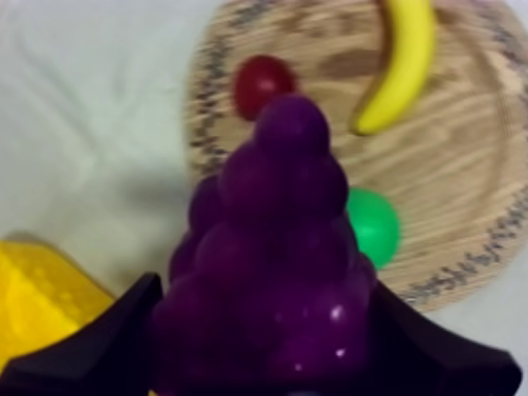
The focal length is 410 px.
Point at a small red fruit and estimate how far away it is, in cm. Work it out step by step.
Pixel: (265, 80)
Edges: (234, 102), (286, 64)
Size in the image = √((286 − 234)² + (102 − 64)²) = 64 px
Real size ≈ 4.8 cm
Depth = focal length × real size / size in the image = 410 × 4.8 / 64 = 30.8 cm
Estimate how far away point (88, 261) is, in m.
0.388
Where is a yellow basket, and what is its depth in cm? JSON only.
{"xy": [17, 297], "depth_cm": 40.9}
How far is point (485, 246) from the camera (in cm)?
30.4
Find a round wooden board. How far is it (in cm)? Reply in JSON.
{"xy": [456, 162], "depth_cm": 30.8}
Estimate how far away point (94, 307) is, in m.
0.320
